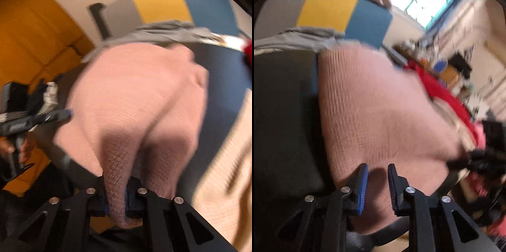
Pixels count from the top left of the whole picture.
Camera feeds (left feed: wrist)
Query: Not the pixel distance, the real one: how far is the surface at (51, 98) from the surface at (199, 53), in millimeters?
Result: 590 mm
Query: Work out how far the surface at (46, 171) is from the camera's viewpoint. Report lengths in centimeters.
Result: 34.7 cm
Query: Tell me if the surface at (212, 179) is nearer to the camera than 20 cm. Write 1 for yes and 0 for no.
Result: 1
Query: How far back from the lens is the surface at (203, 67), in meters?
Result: 0.219 m
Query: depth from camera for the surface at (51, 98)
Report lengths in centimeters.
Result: 45.1 cm
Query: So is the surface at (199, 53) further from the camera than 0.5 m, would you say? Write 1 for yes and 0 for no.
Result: 0
